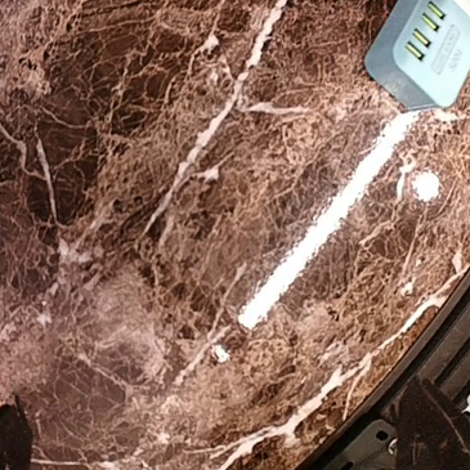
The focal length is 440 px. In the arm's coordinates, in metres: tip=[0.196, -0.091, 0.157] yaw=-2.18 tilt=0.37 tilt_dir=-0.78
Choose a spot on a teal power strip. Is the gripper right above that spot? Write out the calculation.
Teal power strip: at (421, 56)
Going straight down, the gripper lands at: (172, 281)
Offset right in the picture ≈ 0.133 m
Offset up in the picture ≈ 0.120 m
Picture right, in the arm's axes = (cos(yaw), sin(yaw)) = (cos(-2.18), sin(-2.18)) = (-0.572, -0.820)
Picture up, in the arm's axes = (-sin(yaw), cos(yaw)) = (0.820, -0.572)
Move = offset right × picture right + offset up × picture up = 0.133 × (-0.572, -0.820) + 0.120 × (0.820, -0.572) = (0.022, -0.178) m
Target = tip + move = (0.196, -0.091) + (0.022, -0.178) = (0.218, -0.269) m
Distance to move = √(0.022² + (-0.178)²) = 0.179 m
Lined up (within 0.02 m)? 0.179 ≥ 0.02, so no
